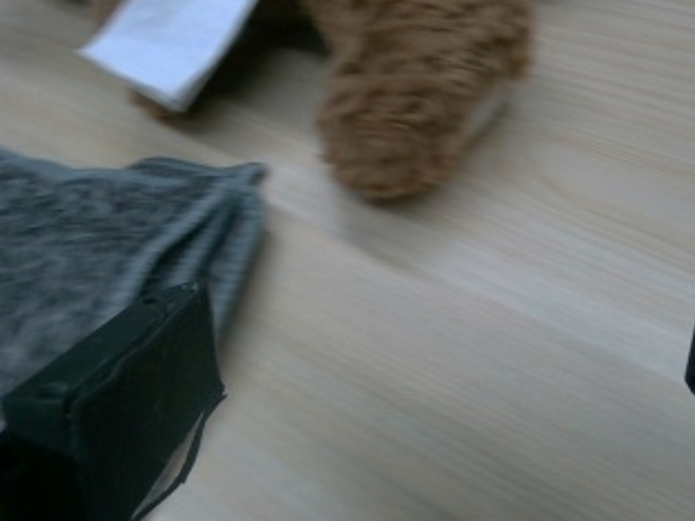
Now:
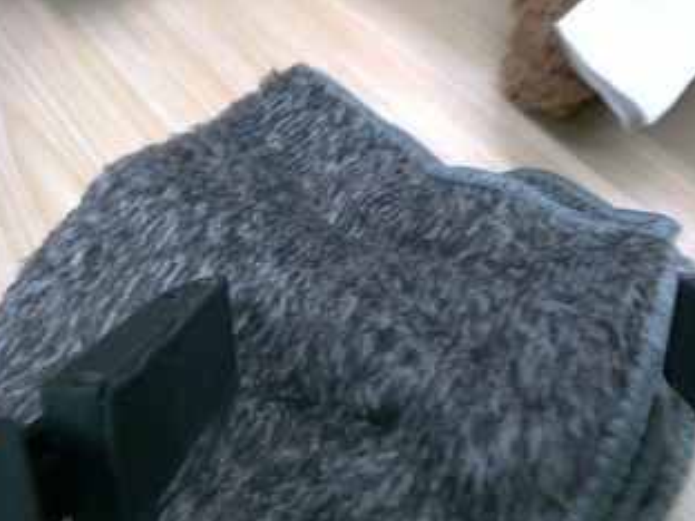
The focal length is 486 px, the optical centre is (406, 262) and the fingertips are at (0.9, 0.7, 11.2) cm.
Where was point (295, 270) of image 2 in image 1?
out of view
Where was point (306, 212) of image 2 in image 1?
out of view
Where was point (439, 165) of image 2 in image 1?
[67, 176]
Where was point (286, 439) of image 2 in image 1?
out of view
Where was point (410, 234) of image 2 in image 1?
[25, 229]
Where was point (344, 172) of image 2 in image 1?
out of view
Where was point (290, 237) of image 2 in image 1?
out of view
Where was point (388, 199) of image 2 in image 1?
[13, 210]
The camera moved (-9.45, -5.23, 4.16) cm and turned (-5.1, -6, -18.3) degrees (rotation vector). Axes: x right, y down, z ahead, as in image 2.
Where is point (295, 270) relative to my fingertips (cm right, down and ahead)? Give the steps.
In image 1: out of view, so can't triangulate
Depth by eye ≈ 10.6 cm
Right of the camera = (x − centre x) × depth ÷ focal length = (295 − 406) × 10.6 ÷ 486 = -2.4 cm
Down from the camera = (y − centre y) × depth ÷ focal length = (270 − 262) × 10.6 ÷ 486 = 0.2 cm
Offset = (right, down, depth) − fingertips = (-2.4, 0.2, 10.6) − (0.9, 0.7, 11.2) = (-3.3, -0.5, -0.6) cm
Would the fingertips close on that exact spot? maybe
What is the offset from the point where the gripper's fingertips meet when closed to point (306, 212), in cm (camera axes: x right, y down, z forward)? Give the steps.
In image 1: out of view, so can't triangulate
Depth by eye ≈ 12.5 cm
Right of the camera = (x − centre x) × depth ÷ focal length = (306 − 406) × 12.5 ÷ 486 = -2.6 cm
Down from the camera = (y − centre y) × depth ÷ focal length = (212 − 262) × 12.5 ÷ 486 = -1.3 cm
Offset = (right, down, depth) − fingertips = (-2.6, -1.3, 12.5) − (0.9, 0.7, 11.2) = (-3.5, -2.0, 1.3) cm
Would the fingertips close on that exact spot? no
